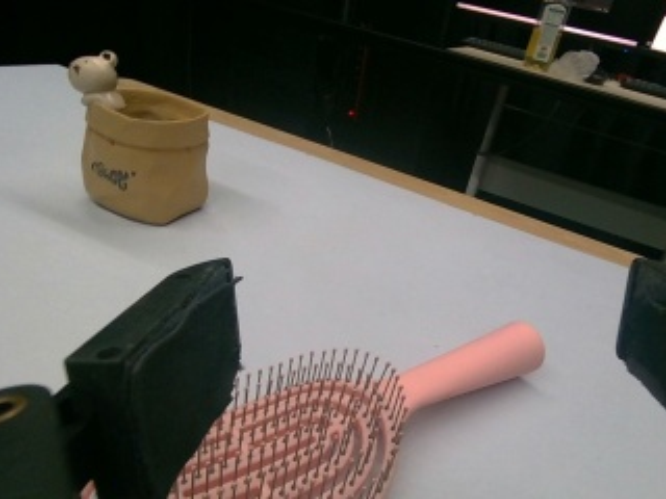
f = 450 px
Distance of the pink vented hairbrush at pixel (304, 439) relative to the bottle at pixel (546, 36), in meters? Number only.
1.266
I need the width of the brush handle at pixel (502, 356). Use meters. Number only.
0.021
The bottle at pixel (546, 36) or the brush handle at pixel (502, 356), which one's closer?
brush handle
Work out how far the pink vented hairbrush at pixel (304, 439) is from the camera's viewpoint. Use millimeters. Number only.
180
